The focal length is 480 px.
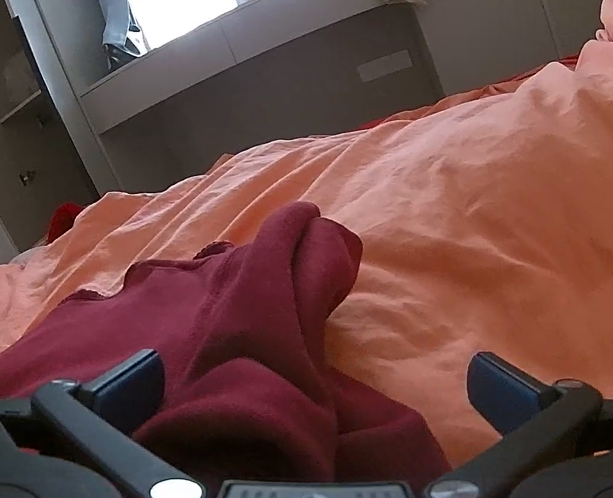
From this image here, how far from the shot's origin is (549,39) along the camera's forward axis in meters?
1.452

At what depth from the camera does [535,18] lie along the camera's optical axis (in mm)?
1429

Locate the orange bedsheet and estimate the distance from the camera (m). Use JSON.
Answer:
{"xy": [535, 245], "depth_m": 0.239}

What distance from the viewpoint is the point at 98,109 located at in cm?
184.0

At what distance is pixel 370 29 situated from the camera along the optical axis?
79.23 inches

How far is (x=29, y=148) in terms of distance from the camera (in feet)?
6.880

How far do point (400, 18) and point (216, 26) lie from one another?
0.846 metres

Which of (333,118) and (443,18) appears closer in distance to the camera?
(443,18)

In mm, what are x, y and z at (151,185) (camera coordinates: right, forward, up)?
(-730, 2152, 295)

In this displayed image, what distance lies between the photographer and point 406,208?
312mm

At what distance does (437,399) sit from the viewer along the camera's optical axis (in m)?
0.185

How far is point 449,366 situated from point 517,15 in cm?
166.9

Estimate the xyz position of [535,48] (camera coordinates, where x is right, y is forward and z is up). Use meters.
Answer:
(0.826, 1.476, 0.727)

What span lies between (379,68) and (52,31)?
4.919 feet

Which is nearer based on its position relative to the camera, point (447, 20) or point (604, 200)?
point (604, 200)

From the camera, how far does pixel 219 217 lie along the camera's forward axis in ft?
1.713

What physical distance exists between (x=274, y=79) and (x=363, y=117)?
0.460 meters

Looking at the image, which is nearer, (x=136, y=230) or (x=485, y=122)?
(x=485, y=122)
